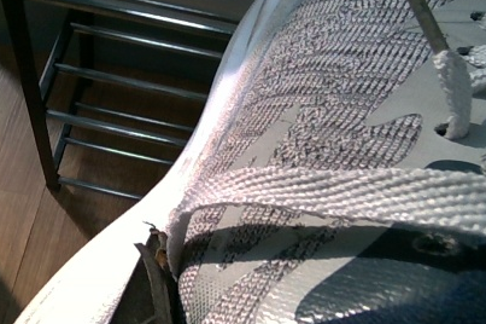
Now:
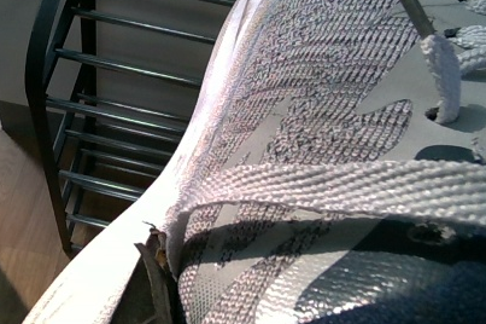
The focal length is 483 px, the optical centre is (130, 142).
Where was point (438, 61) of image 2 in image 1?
moved
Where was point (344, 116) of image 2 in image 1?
moved
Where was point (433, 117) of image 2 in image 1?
moved
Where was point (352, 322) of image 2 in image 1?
on the gripper
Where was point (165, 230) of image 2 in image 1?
on the gripper
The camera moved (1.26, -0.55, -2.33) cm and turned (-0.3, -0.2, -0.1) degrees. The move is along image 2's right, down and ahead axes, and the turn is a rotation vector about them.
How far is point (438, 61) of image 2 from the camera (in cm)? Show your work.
Same point in image 1: it moved, so can't triangulate
Estimated depth ≈ 7.8 cm
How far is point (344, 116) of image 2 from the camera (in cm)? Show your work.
Same point in image 1: it moved, so can't triangulate
Estimated depth ≈ 8.2 cm
